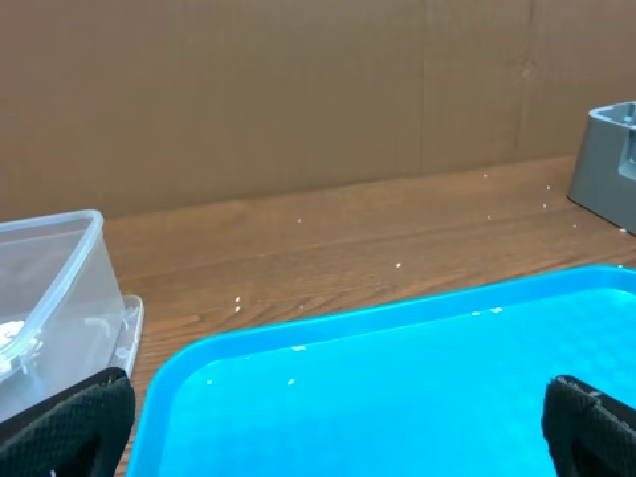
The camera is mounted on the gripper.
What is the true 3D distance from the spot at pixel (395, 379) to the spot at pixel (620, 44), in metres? Estimated: 0.57 metres.
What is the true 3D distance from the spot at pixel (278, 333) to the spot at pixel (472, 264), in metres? Estimated: 0.20 metres.
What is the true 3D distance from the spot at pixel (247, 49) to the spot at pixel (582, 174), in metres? Estimated: 0.43 metres.
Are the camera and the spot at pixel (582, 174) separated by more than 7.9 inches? yep
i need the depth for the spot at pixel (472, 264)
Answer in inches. It's about 17 inches away.
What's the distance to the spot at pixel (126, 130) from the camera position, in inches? The spot at pixel (126, 130) sits about 22 inches away.
